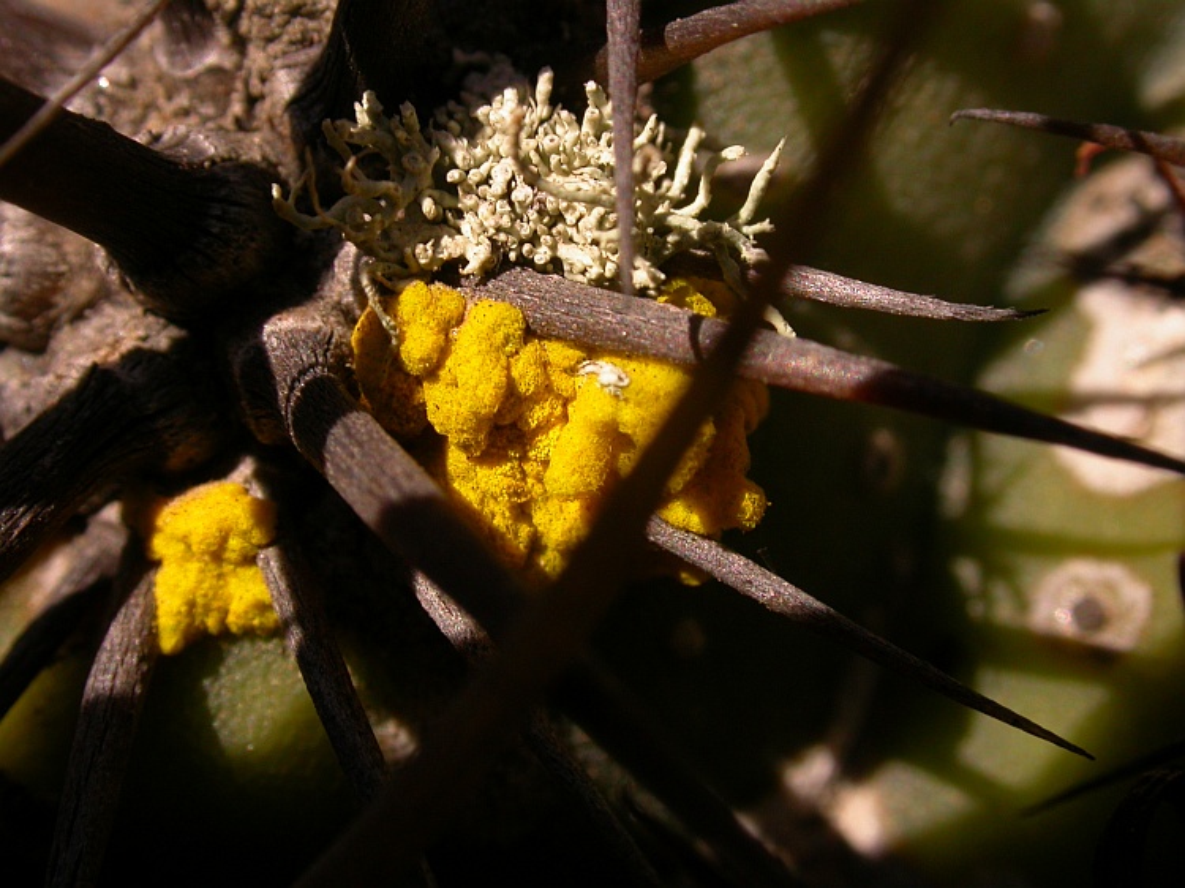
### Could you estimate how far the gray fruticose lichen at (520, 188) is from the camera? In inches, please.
1.7

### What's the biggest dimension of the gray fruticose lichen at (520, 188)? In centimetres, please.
1.7

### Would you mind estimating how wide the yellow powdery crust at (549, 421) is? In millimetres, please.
15

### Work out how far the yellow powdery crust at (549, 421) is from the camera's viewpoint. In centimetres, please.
4.4

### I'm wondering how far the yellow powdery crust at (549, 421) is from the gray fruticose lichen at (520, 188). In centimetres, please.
0.8

